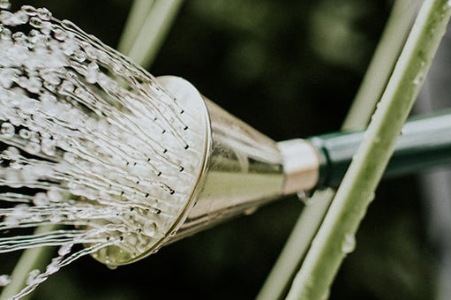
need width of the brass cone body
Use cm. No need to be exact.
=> approximately 8 cm
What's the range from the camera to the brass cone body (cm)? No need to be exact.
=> approximately 54 cm
